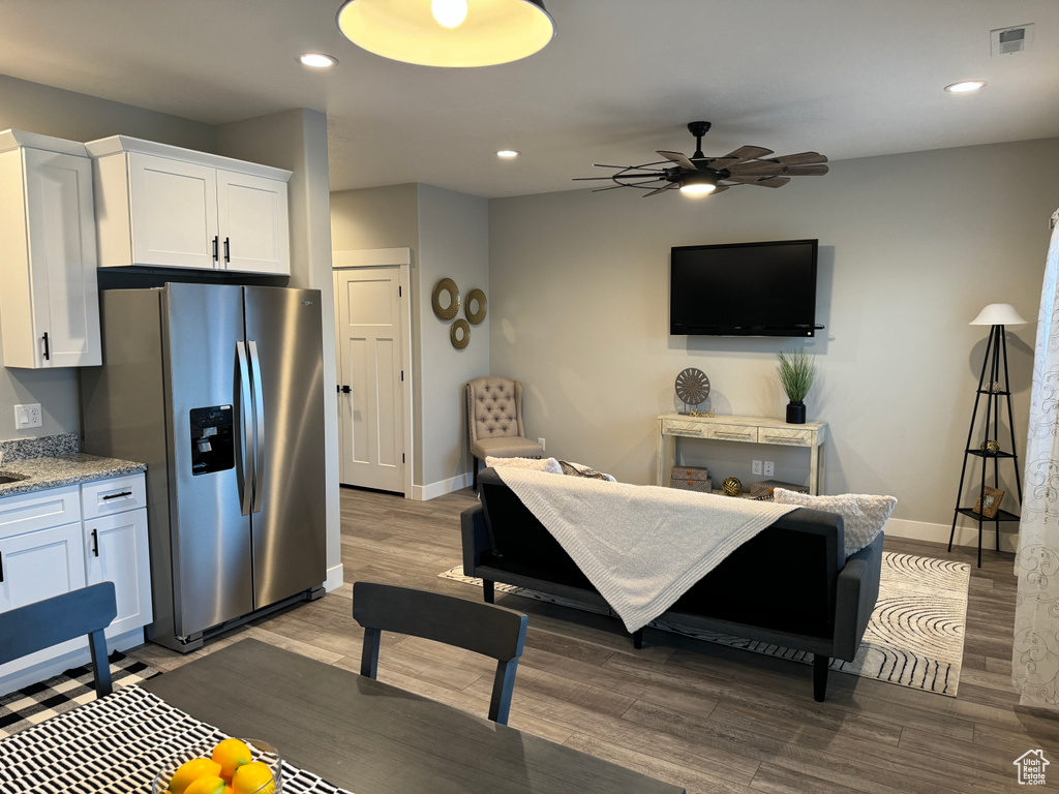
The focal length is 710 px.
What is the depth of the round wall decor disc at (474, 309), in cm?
674.6
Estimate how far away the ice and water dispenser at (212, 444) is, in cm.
338.1
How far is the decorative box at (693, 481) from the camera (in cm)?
577.3
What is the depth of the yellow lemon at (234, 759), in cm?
100.0
